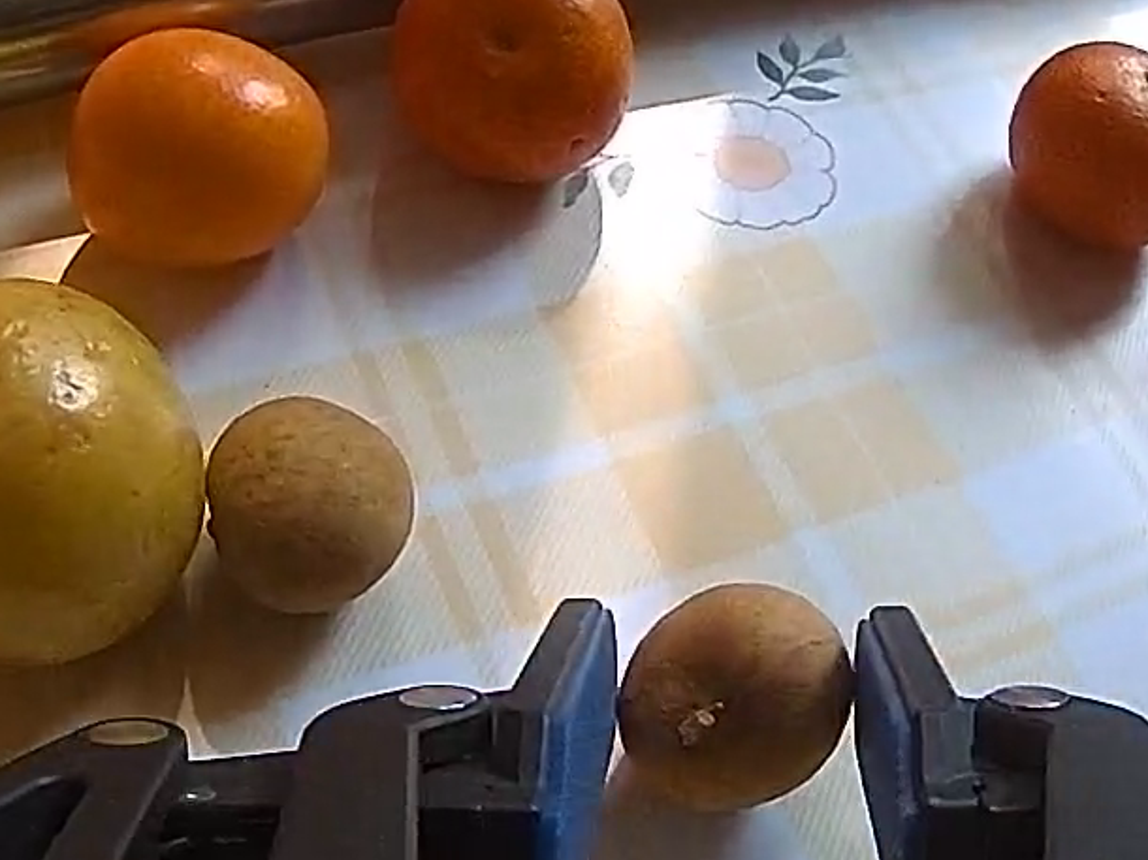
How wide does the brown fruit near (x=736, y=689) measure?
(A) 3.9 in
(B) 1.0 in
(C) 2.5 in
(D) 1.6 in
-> (B)
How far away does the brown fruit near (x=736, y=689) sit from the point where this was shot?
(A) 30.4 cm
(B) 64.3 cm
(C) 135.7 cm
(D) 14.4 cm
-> (D)
